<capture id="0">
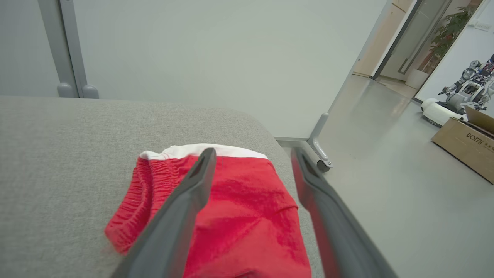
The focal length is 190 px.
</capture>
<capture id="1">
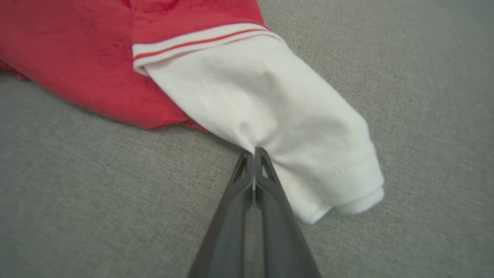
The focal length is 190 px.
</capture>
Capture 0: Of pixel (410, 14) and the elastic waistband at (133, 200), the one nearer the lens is the elastic waistband at (133, 200).
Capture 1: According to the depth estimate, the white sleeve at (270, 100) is 96mm from the camera.
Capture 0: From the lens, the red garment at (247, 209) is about 202mm away.
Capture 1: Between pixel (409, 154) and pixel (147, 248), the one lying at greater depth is pixel (409, 154).
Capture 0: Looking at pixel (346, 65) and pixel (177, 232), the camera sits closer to pixel (177, 232).
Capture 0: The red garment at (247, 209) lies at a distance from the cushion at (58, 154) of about 225mm.
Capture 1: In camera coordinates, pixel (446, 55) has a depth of 168mm.
